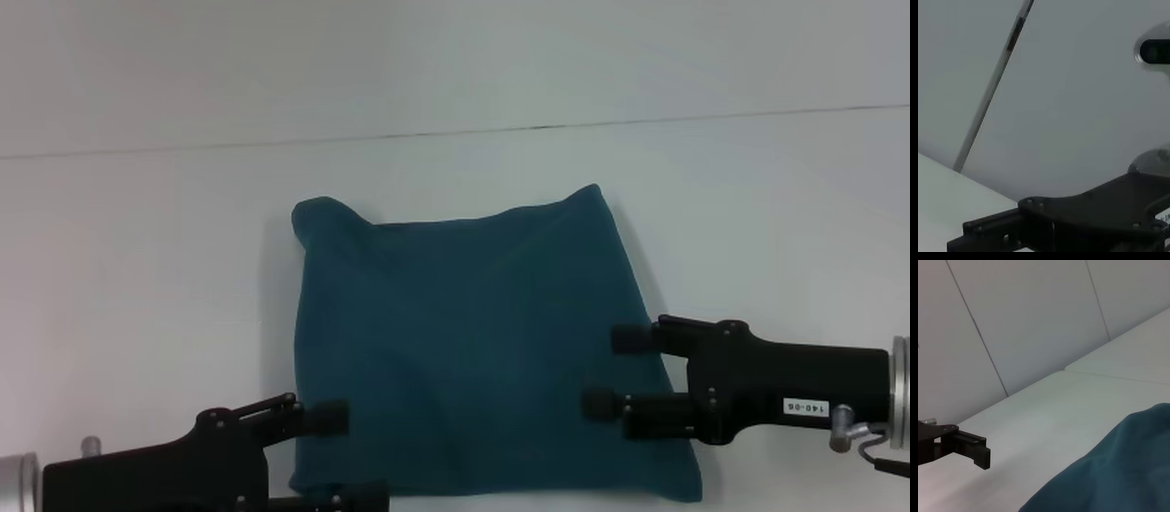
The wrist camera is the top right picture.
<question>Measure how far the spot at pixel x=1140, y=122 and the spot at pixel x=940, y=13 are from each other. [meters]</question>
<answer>About 0.261 meters</answer>
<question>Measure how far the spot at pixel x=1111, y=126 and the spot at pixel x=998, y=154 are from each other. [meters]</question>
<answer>About 0.137 meters</answer>
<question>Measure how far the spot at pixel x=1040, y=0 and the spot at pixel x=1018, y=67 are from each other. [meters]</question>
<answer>About 0.080 meters</answer>
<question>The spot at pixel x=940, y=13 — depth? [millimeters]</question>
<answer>About 818 millimeters</answer>
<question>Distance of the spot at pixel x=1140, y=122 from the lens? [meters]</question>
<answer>About 0.788 meters</answer>
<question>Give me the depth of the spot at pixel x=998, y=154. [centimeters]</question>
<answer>About 83.3 centimeters</answer>
